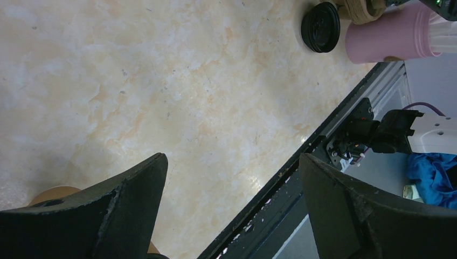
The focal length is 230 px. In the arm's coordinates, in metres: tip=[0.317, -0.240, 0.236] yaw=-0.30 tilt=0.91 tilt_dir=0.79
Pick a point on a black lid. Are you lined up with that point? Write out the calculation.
Black lid: at (321, 28)
Going straight down, the gripper lands at: (155, 131)
Gap right in the picture ≈ 0.322 m
Gap up in the picture ≈ 0.194 m
Picture right, in the arm's axes = (cos(yaw), sin(yaw)) = (cos(-0.30), sin(-0.30)) = (0.955, -0.296)
Picture up, in the arm's axes = (-sin(yaw), cos(yaw)) = (0.296, 0.955)
Move = gap right × picture right + gap up × picture up = 0.322 × (0.955, -0.296) + 0.194 × (0.296, 0.955) = (0.365, 0.090) m
New position = tip + move = (0.317, -0.240) + (0.365, 0.090) = (0.682, -0.150) m
Length of the move = √(0.365² + 0.090²) = 0.376 m
Lined up (within 0.02 m)? 0.376 ≥ 0.02, so no
